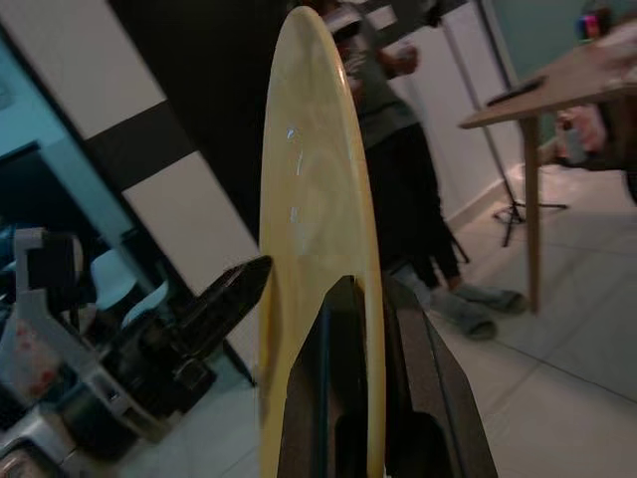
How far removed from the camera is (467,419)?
6.4 centimetres

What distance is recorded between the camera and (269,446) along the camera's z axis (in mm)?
197

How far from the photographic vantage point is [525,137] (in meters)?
0.93

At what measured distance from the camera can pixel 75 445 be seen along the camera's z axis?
8.17 inches

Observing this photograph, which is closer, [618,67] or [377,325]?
[377,325]

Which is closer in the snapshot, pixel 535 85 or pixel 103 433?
pixel 103 433

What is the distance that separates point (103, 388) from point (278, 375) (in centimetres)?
9.2

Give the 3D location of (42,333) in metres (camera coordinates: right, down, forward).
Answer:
(-0.147, 0.054, 0.216)

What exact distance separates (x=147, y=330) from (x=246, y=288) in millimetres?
56

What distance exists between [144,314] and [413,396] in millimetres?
197

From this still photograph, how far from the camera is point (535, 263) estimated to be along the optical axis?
1045 millimetres

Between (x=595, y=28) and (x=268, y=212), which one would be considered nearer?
(x=268, y=212)

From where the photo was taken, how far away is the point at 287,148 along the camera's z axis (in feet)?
0.57

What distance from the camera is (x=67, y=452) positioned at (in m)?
0.20

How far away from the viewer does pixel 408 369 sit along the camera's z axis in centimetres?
6.8

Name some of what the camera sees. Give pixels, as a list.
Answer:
- person [398, 148]

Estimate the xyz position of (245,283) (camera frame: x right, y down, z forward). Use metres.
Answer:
(-0.041, 0.029, 0.229)

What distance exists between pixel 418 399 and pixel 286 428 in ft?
0.07
